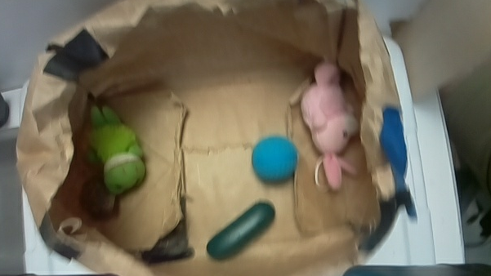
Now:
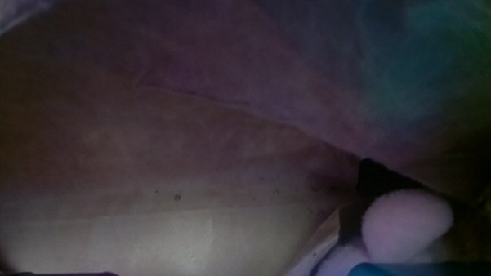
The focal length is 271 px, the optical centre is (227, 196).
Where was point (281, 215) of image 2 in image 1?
[291, 86]
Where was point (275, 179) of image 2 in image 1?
[288, 72]
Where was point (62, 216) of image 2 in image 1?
[204, 87]
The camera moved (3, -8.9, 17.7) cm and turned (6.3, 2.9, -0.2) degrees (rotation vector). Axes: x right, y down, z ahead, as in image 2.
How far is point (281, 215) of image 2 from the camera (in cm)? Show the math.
Same point in image 1: (291, 86)
Lens distortion: small
Corrected for the turn = (291, 86) rotated by (-6.3, -2.9, 0.2) degrees = (275, 120)
Shift in y = 120 - 215 = -95 px
Pixels from centre = 120 - 196 = -76 px
Depth = (focal length × move down - pixels from centre × move ahead) / shift = (271 × (-8.9) - (-76) × 17.7) / (-95) = (-2411.9 - (-1345.2)) / (-95) = -1066.7 / (-95) = 11.2 cm
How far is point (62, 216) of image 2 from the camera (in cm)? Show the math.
Same point in image 1: (204, 87)
Lens distortion: small
Corrected for the turn = (204, 87) rotated by (-6.3, -2.9, 0.2) degrees = (192, 120)
Shift in x = 192 - 62 = 130 px
Pixels from centre = 192 - 227 = -35 px
Depth = (focal length × move right - pixels from centre × move ahead) / shift = (271 × 3 - (-35) × 17.7) / 130 = (813 - (-619.5)) / 130 = 1432.5 / 130 = 11.0 cm
